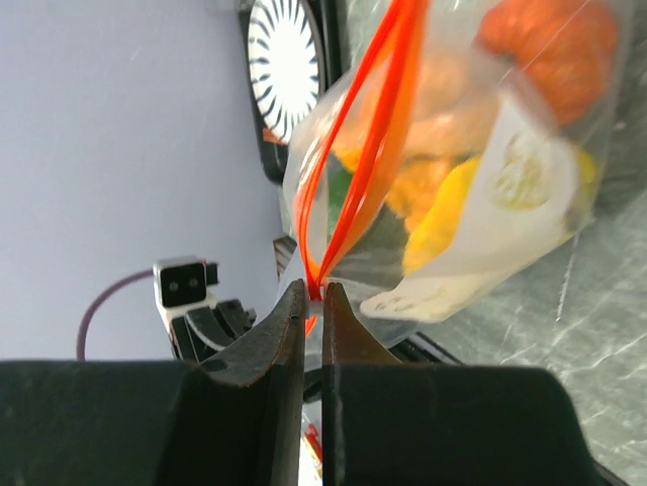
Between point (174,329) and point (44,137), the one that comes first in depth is point (174,329).
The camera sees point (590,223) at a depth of 264 millimeters.
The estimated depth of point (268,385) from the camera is 57 millimeters.
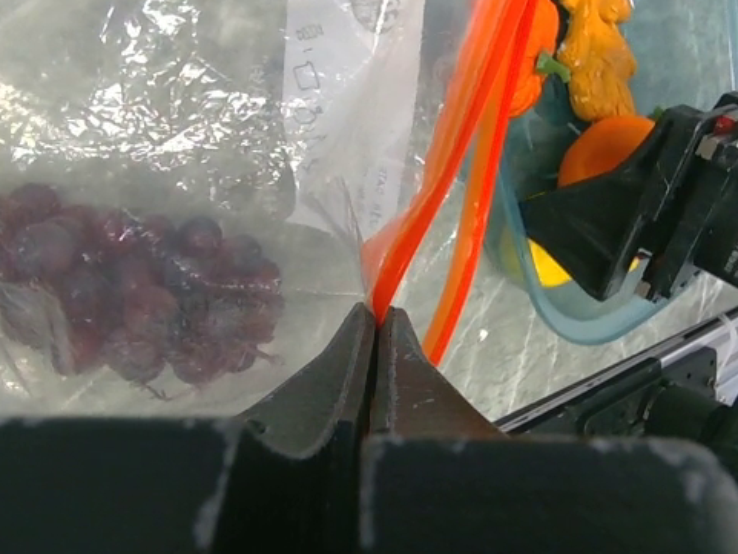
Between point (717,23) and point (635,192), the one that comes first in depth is point (635,192).
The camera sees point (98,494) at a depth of 33 millimeters.
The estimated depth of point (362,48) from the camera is 340 millimeters.
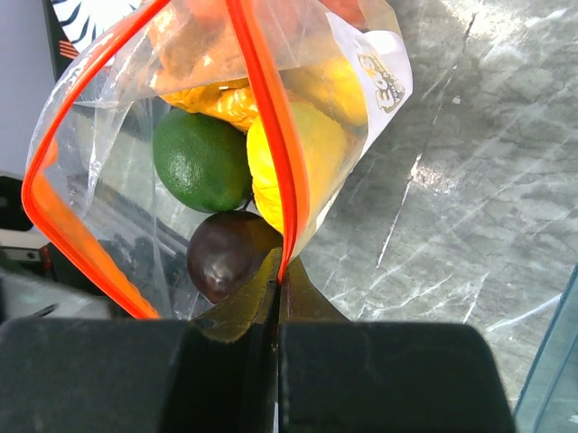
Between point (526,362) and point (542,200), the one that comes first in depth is point (542,200).
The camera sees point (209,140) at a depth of 195 millimeters.
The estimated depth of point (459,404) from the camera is 29 millimeters.
